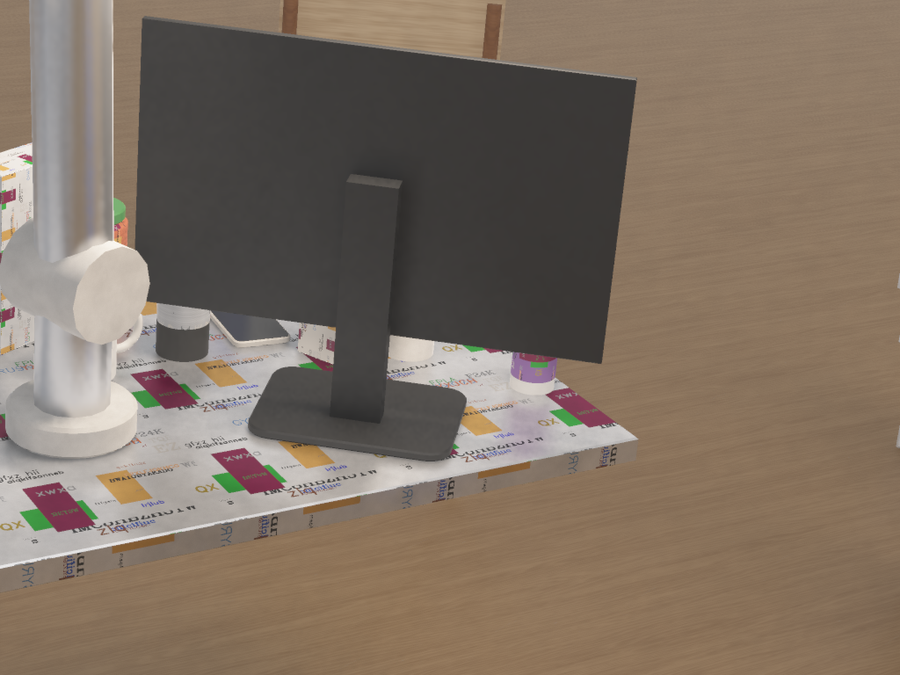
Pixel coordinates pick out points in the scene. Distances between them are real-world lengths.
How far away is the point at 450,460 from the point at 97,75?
553 mm

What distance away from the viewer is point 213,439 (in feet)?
7.925

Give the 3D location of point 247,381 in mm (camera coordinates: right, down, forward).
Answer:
(-226, 49, 2552)

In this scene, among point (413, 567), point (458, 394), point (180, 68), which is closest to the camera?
point (180, 68)

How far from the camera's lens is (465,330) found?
2.431 m

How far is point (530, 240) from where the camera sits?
238.0 cm

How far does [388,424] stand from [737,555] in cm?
177.6

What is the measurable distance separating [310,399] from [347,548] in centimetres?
154.2

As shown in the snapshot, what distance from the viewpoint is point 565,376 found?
186.90 inches

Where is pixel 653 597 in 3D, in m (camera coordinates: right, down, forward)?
(0.351, 0.448, 3.949)

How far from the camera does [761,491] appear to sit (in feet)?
14.262

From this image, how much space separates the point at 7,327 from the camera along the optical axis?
8.374ft

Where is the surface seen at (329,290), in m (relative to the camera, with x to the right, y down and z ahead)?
(-0.129, -0.050, 2.435)

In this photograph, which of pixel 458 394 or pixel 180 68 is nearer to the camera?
pixel 180 68

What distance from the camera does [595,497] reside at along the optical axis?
4270mm

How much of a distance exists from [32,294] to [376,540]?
71.44 inches

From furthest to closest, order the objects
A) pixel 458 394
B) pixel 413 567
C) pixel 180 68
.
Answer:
pixel 413 567, pixel 458 394, pixel 180 68

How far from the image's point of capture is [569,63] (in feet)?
22.184

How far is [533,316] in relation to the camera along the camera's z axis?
2.414 m

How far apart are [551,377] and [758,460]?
1954mm

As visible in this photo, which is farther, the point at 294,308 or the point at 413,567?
the point at 413,567

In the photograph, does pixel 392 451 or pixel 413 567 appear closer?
pixel 392 451

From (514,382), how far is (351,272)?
287 millimetres
